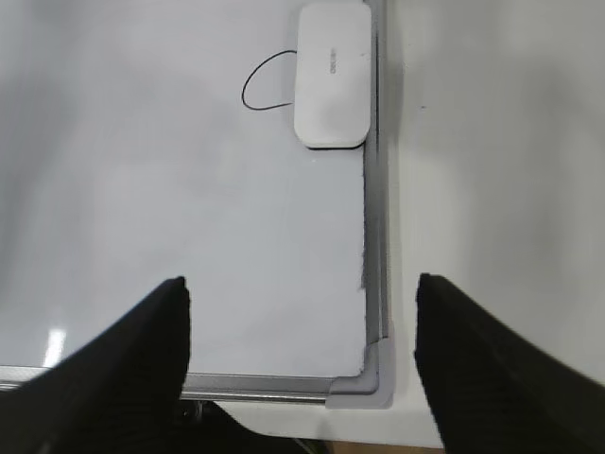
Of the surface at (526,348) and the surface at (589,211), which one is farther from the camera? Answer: The surface at (589,211)
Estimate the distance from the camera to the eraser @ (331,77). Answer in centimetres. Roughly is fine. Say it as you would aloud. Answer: Thirty-eight centimetres
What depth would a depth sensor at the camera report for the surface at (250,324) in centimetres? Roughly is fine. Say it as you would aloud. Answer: Thirty-six centimetres
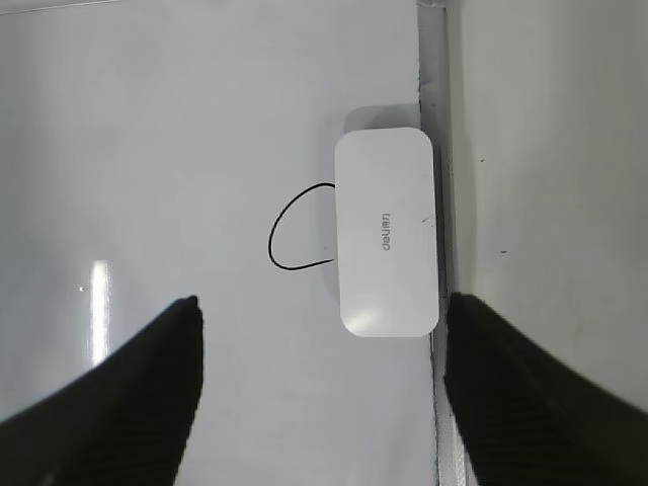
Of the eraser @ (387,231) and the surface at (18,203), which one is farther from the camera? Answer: The surface at (18,203)
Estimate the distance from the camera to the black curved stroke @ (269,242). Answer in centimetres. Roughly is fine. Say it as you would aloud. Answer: Thirty-five centimetres
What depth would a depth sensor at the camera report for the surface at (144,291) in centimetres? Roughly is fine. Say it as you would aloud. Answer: Thirty-six centimetres
